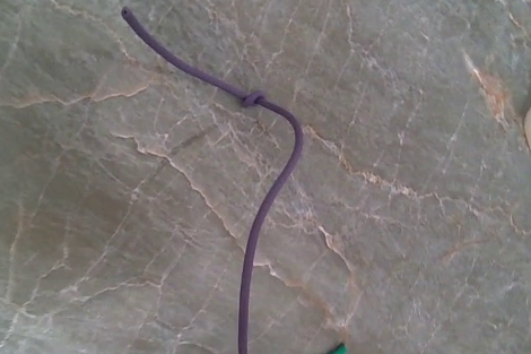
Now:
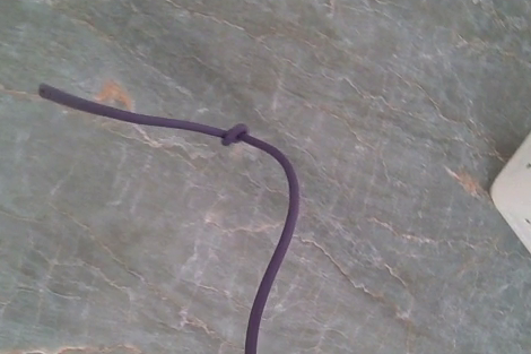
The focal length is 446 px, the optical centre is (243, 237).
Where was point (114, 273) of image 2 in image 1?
out of view
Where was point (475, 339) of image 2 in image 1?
out of view
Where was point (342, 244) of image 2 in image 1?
[235, 173]
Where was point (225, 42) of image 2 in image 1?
out of view
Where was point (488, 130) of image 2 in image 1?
out of view
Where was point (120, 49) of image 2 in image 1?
out of view
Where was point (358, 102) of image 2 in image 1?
out of view
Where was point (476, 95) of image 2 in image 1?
out of view
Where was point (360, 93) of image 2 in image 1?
out of view
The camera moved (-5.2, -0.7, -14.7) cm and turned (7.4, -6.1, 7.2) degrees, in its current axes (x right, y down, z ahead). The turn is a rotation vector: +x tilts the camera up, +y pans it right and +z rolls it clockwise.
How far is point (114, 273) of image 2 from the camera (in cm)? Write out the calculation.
Same point in image 1: out of view, so can't triangulate
Depth ≈ 23.3 cm
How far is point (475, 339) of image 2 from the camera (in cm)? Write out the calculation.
Same point in image 1: out of view, so can't triangulate
Depth ≈ 32.3 cm
